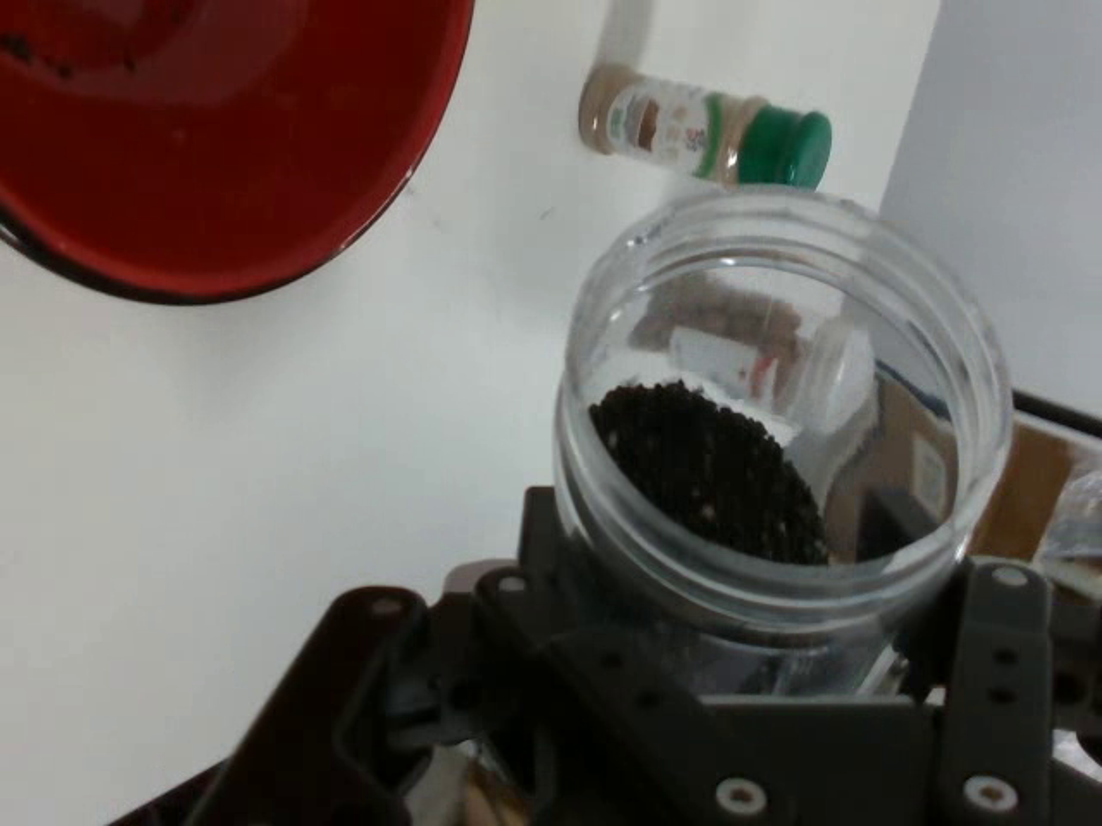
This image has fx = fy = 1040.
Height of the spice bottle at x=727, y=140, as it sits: 0.101 meters
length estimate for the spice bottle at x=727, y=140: 0.106 meters
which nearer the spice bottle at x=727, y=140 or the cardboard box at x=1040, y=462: the spice bottle
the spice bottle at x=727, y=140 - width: 0.032 meters
